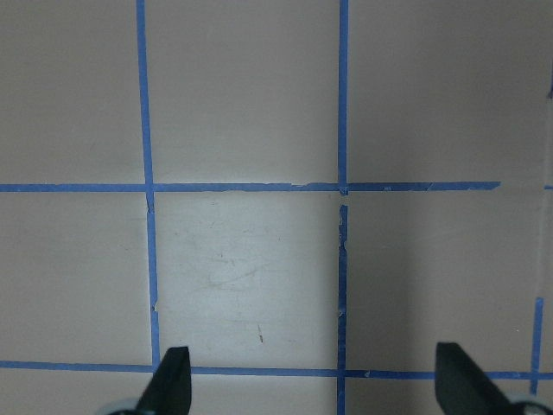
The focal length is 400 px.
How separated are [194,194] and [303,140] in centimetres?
15.1

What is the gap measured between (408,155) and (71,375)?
0.52m

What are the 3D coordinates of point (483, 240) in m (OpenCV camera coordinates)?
(0.249, 0.038, 0.488)

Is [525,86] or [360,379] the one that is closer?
[525,86]

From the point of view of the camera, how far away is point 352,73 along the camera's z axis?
0.48m

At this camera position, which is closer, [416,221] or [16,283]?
[416,221]

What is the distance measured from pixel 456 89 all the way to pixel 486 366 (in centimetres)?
34.5

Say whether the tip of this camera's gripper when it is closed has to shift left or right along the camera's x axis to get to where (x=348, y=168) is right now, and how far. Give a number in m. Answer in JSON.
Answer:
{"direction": "right", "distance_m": 0.072}

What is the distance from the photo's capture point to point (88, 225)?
51.3 centimetres

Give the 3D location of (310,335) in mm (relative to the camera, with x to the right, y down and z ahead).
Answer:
(40, 162, 512)

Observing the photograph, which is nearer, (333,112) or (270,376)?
(333,112)

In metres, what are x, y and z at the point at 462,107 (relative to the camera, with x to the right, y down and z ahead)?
(0.217, -0.120, 0.473)

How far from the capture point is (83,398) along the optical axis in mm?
539

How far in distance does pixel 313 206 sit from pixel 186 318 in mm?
219

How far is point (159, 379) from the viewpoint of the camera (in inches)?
4.79

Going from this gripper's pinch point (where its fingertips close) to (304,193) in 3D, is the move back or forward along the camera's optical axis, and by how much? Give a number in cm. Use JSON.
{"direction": "forward", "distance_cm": 33.4}

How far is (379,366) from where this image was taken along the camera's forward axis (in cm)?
51.2

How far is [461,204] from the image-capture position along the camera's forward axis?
1.591 feet

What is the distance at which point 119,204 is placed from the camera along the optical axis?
508 mm

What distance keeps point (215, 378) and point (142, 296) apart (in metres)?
0.14

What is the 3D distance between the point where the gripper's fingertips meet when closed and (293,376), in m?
0.39

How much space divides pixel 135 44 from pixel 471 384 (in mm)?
503

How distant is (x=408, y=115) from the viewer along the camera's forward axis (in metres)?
0.48

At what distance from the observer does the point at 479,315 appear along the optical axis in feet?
1.63

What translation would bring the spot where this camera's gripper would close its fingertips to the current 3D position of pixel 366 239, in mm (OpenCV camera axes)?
(96, -21, 335)
